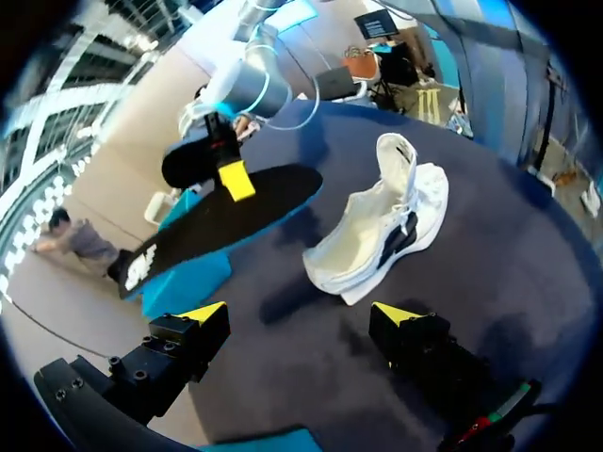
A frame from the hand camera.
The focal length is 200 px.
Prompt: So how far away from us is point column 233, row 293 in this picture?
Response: ~459 millimetres

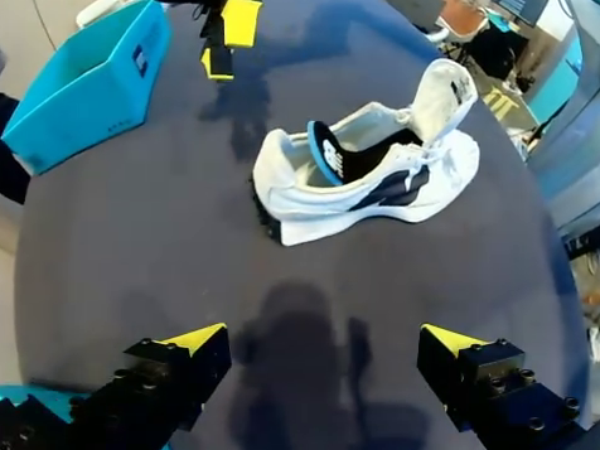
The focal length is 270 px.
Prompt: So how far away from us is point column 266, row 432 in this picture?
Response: ~213 millimetres

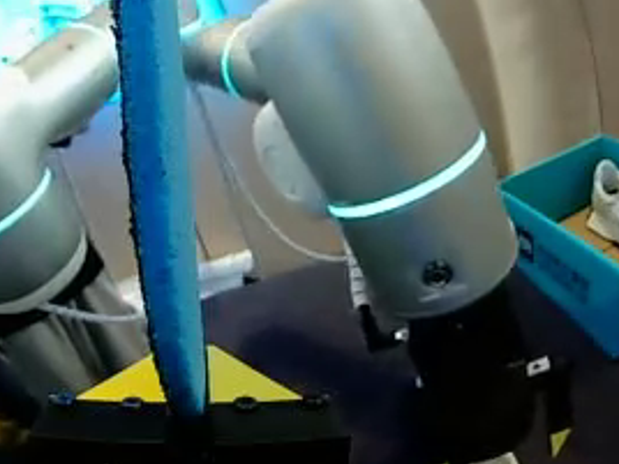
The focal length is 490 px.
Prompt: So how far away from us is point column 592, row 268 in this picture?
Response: ~586 millimetres

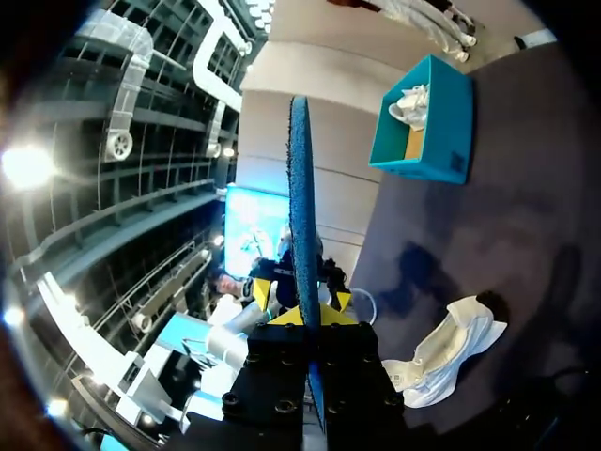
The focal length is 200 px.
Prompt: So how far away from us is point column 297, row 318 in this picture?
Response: ~97 millimetres

